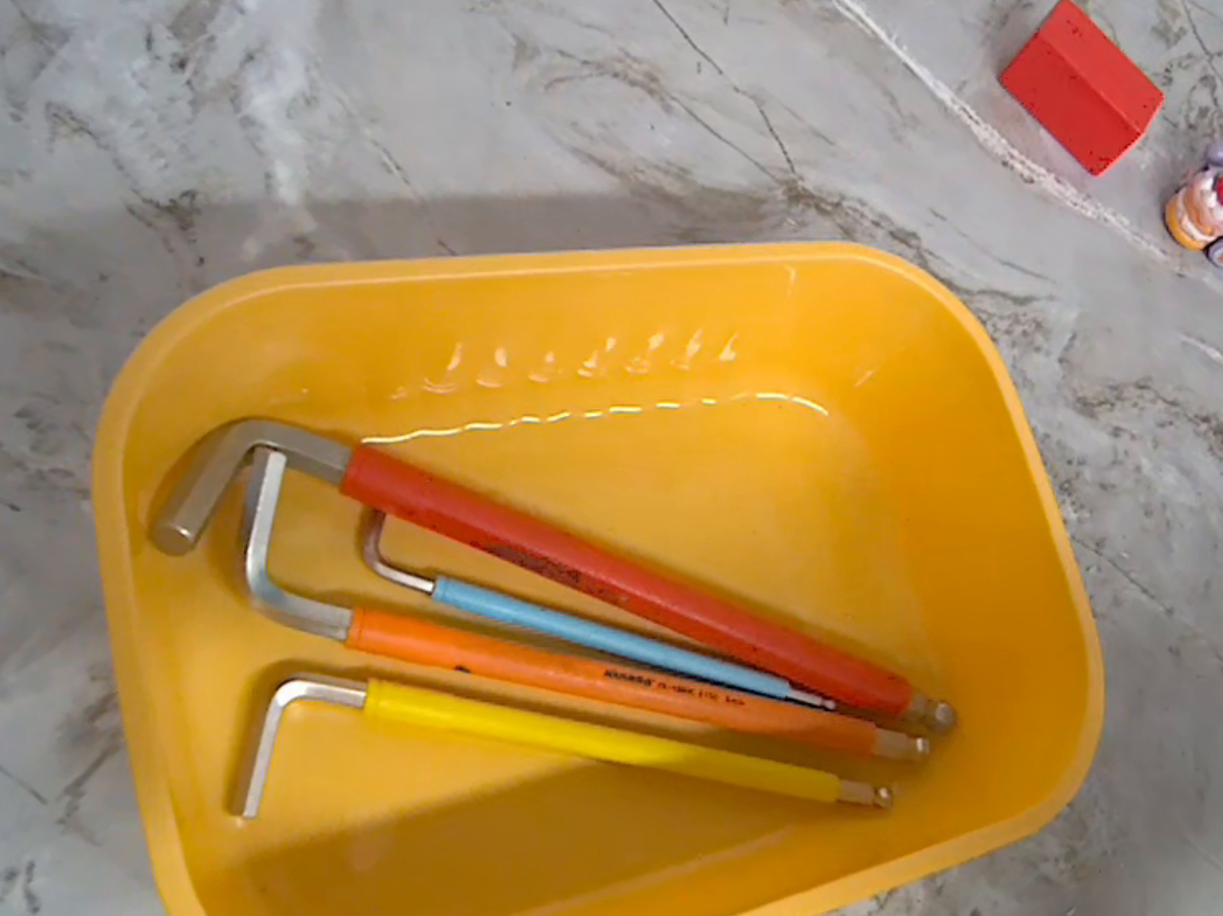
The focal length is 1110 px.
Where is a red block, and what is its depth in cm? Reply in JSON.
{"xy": [1080, 86], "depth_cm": 44.2}
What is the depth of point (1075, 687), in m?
0.307
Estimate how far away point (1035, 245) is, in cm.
44.1
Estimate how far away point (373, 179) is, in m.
0.338
